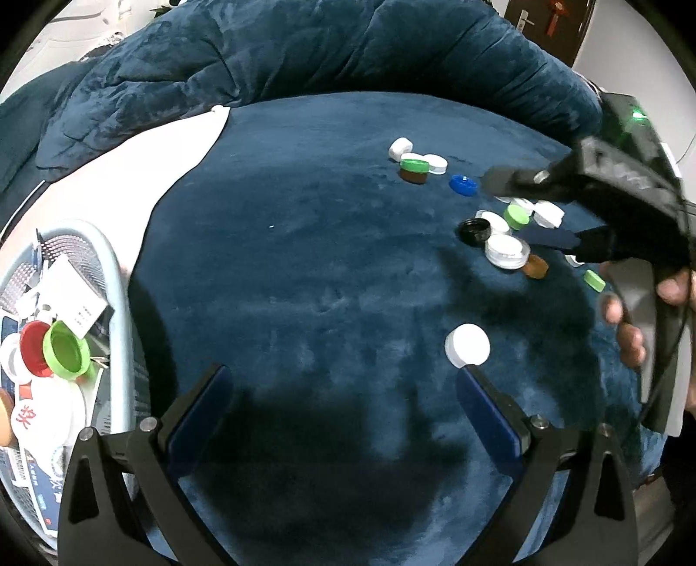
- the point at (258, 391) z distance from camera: 15 cm.
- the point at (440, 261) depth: 20 cm.
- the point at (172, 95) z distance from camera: 31 cm.
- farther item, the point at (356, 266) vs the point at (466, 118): The point at (466, 118).
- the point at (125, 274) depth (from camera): 17 cm.
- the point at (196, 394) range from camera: 8 cm.
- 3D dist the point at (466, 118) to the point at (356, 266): 40 cm.
